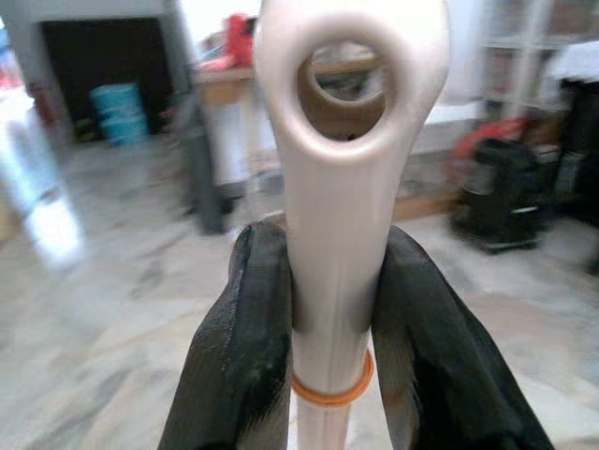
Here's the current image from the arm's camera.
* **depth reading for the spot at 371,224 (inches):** 2.7
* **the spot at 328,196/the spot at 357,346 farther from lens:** spot at 357,346
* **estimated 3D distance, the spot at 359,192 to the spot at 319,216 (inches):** 0.3
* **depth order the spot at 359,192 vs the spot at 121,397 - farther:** spot at 121,397
